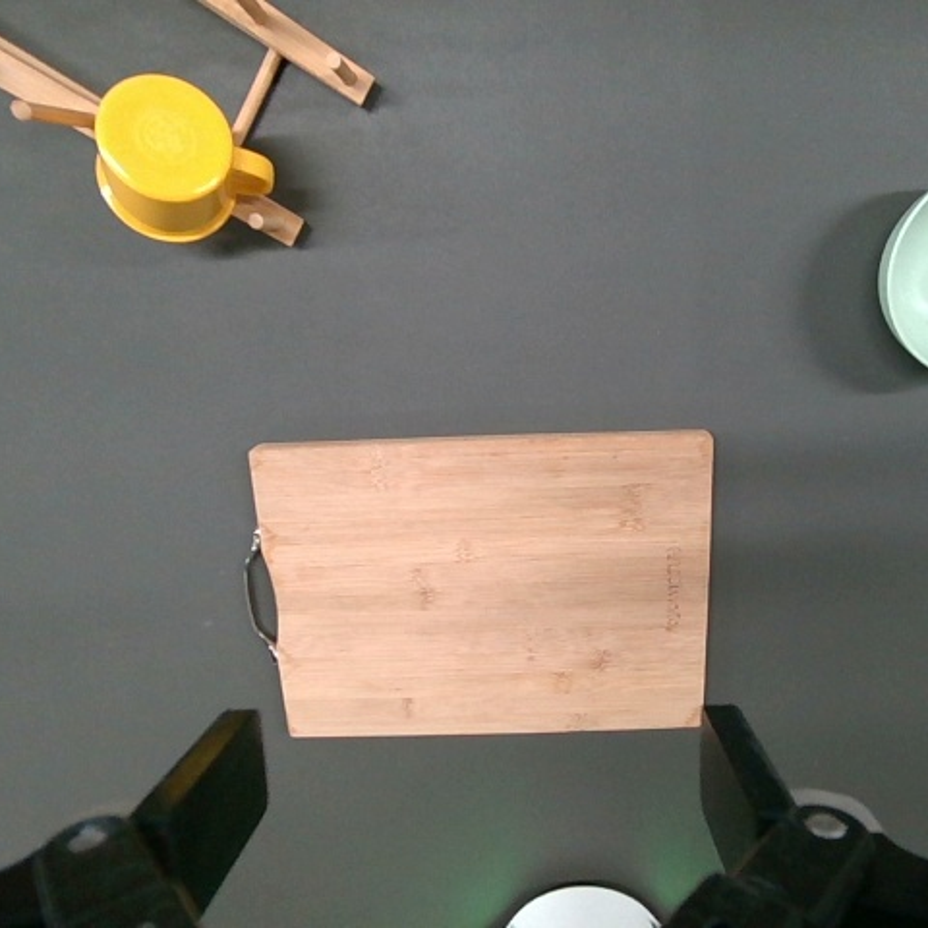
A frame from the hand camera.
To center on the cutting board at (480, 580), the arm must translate left.
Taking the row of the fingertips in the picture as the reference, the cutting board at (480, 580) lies above it.
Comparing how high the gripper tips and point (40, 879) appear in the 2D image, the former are higher.
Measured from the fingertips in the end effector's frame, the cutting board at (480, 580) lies 2.9 cm left, 5.4 cm down and 39.3 cm forward.
